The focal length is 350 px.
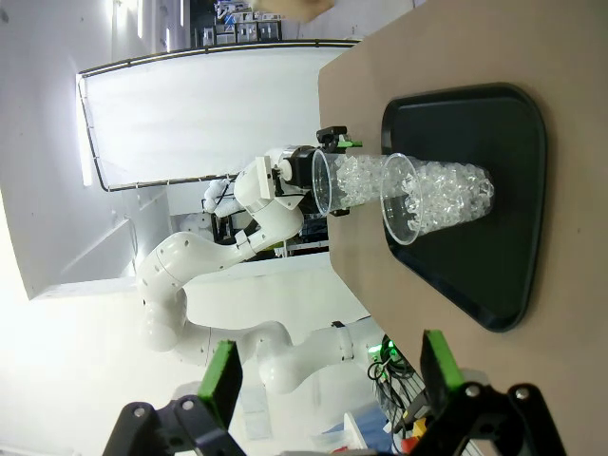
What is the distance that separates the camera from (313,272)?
1230 mm

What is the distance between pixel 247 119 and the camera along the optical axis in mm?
2079

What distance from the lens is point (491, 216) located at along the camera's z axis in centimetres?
35.0

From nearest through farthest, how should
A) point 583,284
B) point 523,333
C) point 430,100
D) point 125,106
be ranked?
point 583,284, point 523,333, point 430,100, point 125,106

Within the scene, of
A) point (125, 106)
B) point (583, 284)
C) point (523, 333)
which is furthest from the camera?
point (125, 106)

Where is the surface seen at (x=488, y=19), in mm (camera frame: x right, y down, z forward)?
(212, -241, 282)

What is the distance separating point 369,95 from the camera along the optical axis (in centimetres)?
68.3

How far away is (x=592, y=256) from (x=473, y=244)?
0.595ft

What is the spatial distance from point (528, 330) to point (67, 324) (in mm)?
1411

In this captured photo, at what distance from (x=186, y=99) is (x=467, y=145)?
6.446 ft

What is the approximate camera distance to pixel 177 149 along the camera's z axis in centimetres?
208.1

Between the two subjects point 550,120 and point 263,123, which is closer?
point 550,120

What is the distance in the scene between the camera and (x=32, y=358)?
111.4 cm

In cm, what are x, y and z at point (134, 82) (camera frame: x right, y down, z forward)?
(-100.3, -97.7, 184.9)

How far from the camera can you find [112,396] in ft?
3.85

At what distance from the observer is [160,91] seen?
75.20 inches

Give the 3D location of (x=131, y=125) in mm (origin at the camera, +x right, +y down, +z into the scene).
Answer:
(-1047, -723, 1969)

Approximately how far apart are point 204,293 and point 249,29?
15.677ft

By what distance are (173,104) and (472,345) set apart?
2.08 m

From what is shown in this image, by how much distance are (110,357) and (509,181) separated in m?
1.35

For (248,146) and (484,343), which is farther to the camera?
(248,146)

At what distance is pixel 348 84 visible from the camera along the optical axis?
2.585ft

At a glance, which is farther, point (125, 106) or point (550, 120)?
point (125, 106)
